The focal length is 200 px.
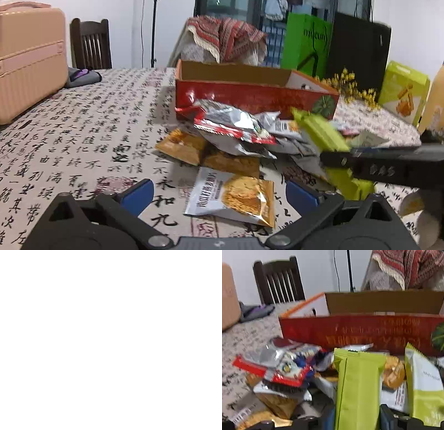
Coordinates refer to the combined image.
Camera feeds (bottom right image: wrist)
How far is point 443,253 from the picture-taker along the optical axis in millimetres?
1036

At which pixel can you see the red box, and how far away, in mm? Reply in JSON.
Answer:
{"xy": [375, 335], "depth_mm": 304}

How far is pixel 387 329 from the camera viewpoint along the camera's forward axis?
293 millimetres

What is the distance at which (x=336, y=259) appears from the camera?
1.79m

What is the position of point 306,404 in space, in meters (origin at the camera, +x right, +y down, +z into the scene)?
(-0.033, 0.077, 0.231)

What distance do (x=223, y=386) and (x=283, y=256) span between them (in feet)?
3.67

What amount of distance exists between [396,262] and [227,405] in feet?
3.85

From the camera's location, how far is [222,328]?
60.5 centimetres

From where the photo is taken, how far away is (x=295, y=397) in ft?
0.67

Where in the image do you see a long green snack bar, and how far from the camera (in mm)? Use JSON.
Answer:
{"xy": [357, 399], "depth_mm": 129}

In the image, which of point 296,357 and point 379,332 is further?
point 379,332

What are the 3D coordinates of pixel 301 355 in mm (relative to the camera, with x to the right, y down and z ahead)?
(-37, 17, 237)

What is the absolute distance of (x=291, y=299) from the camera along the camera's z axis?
1.26 m

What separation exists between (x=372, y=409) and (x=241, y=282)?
968 mm

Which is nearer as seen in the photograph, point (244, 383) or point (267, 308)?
point (244, 383)

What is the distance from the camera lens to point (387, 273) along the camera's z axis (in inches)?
44.47

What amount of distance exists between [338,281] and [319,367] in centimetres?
180.4

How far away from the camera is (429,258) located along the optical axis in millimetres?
1026

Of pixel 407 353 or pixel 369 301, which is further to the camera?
pixel 369 301
